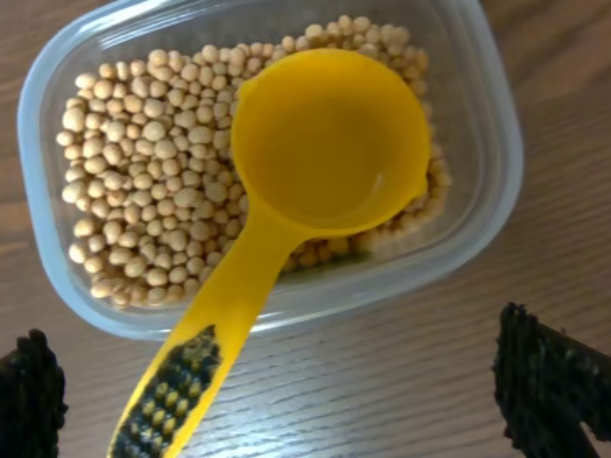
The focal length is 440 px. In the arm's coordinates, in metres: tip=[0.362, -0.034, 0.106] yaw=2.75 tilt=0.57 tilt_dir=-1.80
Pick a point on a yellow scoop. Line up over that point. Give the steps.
Yellow scoop: at (330, 136)
Where the gripper would land: (281, 338)
Offset right in the image ~ 0.017 m
Offset up in the image ~ 0.070 m
Image right, in the arm's axes = (cos(yaw), sin(yaw)) = (cos(2.75), sin(2.75)) = (-0.924, 0.382)
Image up, in the arm's axes = (-sin(yaw), cos(yaw)) = (-0.382, -0.924)
Move = offset right * image right + offset up * image up = 0.017 * (-0.924, 0.382) + 0.070 * (-0.382, -0.924) = (-0.042, -0.058) m
Goal = tip + move = (0.362, -0.034) + (-0.042, -0.058) = (0.320, -0.092) m
Length of the move = sqrt((-0.042)**2 + (-0.058)**2) = 0.072 m
Lined up to begin with (within 0.02 m)? 0.072 >= 0.02, so no
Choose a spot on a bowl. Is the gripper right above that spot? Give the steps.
Bowl: at (231, 6)
Where the gripper would land: (281, 338)
Offset right in the image ~ -0.018 m
Offset up in the image ~ 0.114 m
Image right, in the arm's axes = (cos(yaw), sin(yaw)) = (cos(2.75), sin(2.75)) = (-0.924, 0.382)
Image up, in the arm's axes = (-sin(yaw), cos(yaw)) = (-0.382, -0.924)
Move = offset right * image right + offset up * image up = -0.018 * (-0.924, 0.382) + 0.114 * (-0.382, -0.924) = (-0.027, -0.112) m
Goal = tip + move = (0.362, -0.034) + (-0.027, -0.112) = (0.335, -0.146) m
Length of the move = sqrt((-0.027)**2 + (-0.112)**2) = 0.115 m
Lined up (within 0.02 m)? 0.115 >= 0.02, so no
